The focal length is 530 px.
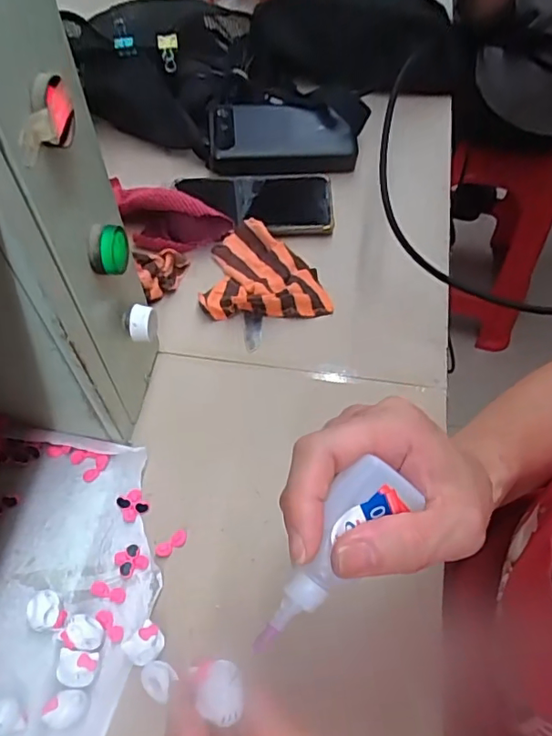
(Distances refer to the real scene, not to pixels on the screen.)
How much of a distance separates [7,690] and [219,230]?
42.5 centimetres

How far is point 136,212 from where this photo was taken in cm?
54.4

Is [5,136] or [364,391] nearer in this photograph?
[5,136]

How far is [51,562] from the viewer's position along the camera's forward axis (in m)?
0.341

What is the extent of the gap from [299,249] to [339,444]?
14.73 inches

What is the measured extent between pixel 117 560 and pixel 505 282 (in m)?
1.184

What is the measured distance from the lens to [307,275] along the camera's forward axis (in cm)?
52.3

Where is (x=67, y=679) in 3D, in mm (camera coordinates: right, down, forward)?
(-131, 197, 290)

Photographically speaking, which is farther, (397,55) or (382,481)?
(397,55)

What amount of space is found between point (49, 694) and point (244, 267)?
1.275 ft

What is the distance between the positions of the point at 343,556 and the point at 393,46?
0.664 metres

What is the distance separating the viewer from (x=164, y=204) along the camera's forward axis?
533 mm

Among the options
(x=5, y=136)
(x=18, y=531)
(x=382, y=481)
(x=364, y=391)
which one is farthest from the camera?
(x=364, y=391)

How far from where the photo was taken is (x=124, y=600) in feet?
1.099

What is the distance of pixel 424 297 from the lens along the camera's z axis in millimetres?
511

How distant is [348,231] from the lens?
566 mm

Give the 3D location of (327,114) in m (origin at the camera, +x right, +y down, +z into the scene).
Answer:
(0.051, -0.249, 0.627)

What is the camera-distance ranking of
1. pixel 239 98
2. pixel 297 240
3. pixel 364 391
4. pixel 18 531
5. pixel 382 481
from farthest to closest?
pixel 239 98 > pixel 297 240 > pixel 364 391 > pixel 18 531 > pixel 382 481

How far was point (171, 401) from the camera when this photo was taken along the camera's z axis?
447 mm

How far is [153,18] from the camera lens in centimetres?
67.0

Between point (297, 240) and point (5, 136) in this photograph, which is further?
point (297, 240)

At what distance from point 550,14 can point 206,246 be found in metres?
0.696

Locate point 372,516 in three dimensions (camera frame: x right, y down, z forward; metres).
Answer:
(0.035, 0.058, 0.189)
